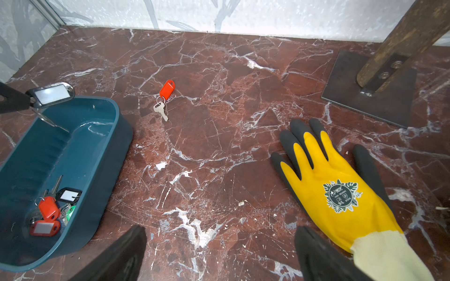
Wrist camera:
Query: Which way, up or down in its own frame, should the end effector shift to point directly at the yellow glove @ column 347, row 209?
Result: down
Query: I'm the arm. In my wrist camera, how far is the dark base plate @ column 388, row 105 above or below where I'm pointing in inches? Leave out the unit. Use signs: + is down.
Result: -0.5
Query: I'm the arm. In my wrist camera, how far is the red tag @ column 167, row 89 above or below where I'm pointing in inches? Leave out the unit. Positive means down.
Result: -1.1
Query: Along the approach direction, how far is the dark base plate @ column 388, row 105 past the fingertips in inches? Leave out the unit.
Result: 9.0
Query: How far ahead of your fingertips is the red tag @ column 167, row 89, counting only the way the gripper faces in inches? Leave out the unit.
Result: 12.0
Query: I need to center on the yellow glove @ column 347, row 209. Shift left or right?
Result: right
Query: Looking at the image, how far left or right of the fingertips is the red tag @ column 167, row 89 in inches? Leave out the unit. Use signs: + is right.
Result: -4.7
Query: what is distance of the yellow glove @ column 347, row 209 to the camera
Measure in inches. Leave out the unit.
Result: 8.3
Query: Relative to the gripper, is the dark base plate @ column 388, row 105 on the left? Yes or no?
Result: no
